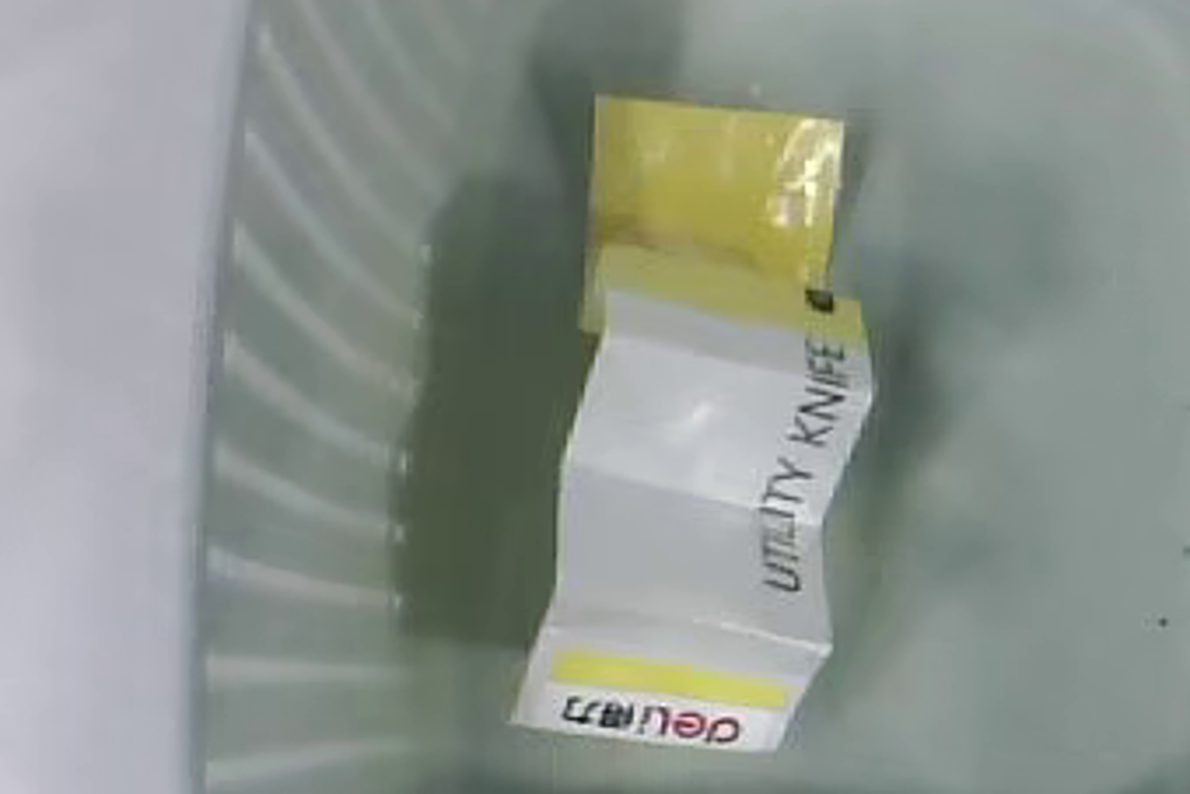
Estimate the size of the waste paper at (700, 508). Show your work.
Real size ≈ 9.3 cm
Edges: (668, 748), (753, 113)
Size in the image = √((753 - 668)² + (748 - 113)²) = 641 px
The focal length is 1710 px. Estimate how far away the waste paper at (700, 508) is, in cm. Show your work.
Depth = focal length × real size / size in the image = 1710 × 9.3 / 641 = 24.8 cm
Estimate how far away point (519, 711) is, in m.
0.231
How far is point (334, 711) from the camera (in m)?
0.227
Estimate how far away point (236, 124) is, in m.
0.179
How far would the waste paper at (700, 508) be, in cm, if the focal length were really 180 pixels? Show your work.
Depth = focal length × real size / size in the image = 180 × 9.3 / 641 = 2.6 cm
